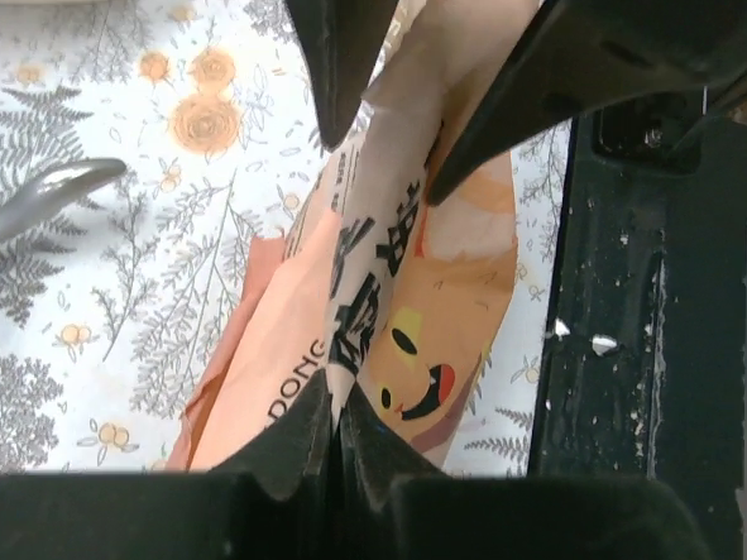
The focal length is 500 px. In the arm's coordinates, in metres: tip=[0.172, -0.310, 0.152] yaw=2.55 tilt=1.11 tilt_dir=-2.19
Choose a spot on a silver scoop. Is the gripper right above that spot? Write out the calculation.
Silver scoop: at (65, 183)
Where the gripper would land: (335, 362)
Offset right in the picture ≈ -0.141 m
Offset up in the picture ≈ 0.104 m
Picture right, in the arm's axes = (cos(yaw), sin(yaw)) = (cos(2.55), sin(2.55)) = (-0.830, 0.558)
Picture up, in the arm's axes = (-sin(yaw), cos(yaw)) = (-0.558, -0.830)
Move = offset right × picture right + offset up × picture up = -0.141 × (-0.830, 0.558) + 0.104 × (-0.558, -0.830) = (0.059, -0.165) m
Target = tip + move = (0.172, -0.310) + (0.059, -0.165) = (0.231, -0.475) m
Distance to move = √(0.059² + (-0.165)²) = 0.175 m
Lined up (within 0.02 m)? 0.175 ≥ 0.02, so no
